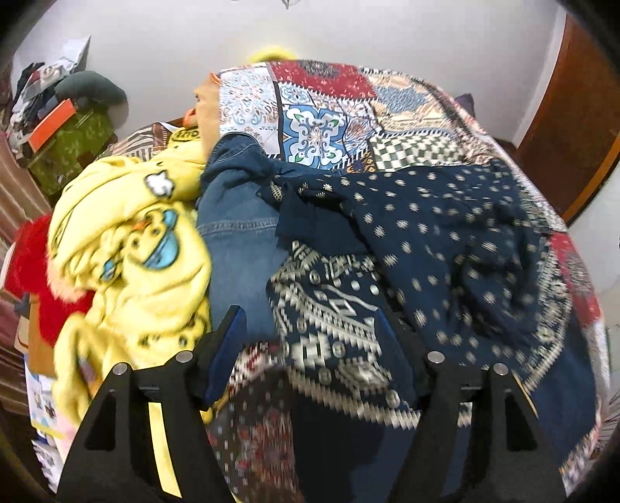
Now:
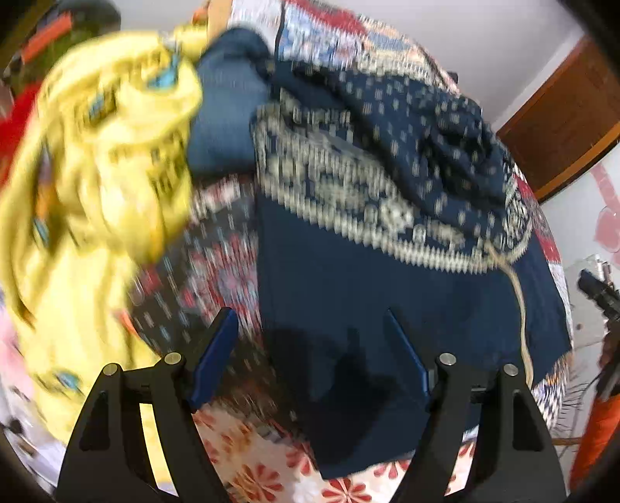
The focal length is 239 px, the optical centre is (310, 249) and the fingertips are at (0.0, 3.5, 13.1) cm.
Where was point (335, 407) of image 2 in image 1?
out of view
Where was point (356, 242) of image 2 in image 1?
[378, 423]
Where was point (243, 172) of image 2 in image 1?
[271, 343]
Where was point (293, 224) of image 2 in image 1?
[321, 417]
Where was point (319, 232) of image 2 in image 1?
[345, 420]
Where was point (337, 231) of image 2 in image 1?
[361, 417]
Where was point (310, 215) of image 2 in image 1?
[336, 405]
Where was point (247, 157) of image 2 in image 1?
[270, 333]
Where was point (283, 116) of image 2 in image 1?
[299, 277]
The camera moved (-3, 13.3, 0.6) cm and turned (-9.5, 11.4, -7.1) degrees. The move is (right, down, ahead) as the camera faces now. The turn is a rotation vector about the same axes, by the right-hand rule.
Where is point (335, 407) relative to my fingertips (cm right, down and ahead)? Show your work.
Match in image 1: out of view, so can't triangulate
Depth by eye: about 13.0 cm
Right of the camera: about 1.6 cm
Down from the camera: about 10.3 cm
From the fingertips = (right, down, depth) - fingertips = (1.6, 10.3, 13.0) - (0.0, 3.5, 13.1) = (1.6, 6.8, -0.1) cm
Is that point where the fingertips would close? no
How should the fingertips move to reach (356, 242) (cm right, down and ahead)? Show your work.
Match in image 1: (378, 423)
Lens distortion: too large to triangulate
Depth by eye: about 18.2 cm
Right of the camera = (x - centre x) * depth / focal length = (356 - 310) * 18.2 / 239 = 3.5 cm
Down from the camera = (y - centre y) * depth / focal length = (242 - 249) * 18.2 / 239 = -0.5 cm
From the fingertips = (right, down, depth) - fingertips = (3.5, -0.5, 18.2) - (0.0, 3.5, 13.1) = (3.5, -4.0, 5.1) cm
Is that point where the fingertips would close? no
